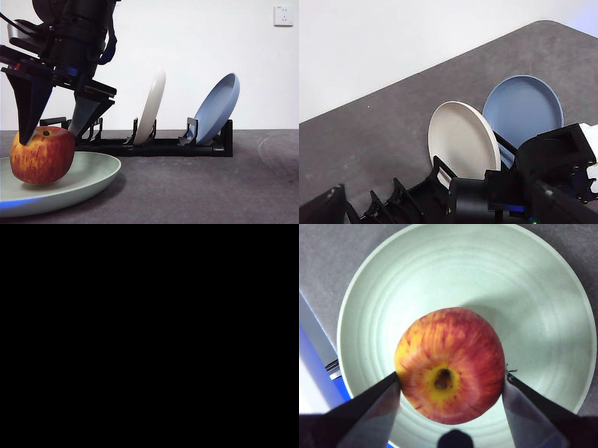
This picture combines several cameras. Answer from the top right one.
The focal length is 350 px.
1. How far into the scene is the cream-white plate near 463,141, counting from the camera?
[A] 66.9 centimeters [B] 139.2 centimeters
A
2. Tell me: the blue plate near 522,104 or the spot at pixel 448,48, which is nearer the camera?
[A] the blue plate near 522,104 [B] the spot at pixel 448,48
A
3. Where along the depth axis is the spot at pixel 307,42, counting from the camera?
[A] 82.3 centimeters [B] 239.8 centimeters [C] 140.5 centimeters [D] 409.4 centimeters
A
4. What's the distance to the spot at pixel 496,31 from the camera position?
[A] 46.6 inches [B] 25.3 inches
A
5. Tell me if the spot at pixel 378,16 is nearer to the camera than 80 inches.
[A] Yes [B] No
A
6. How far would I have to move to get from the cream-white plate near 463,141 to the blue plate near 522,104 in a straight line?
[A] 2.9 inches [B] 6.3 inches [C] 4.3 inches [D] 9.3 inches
B
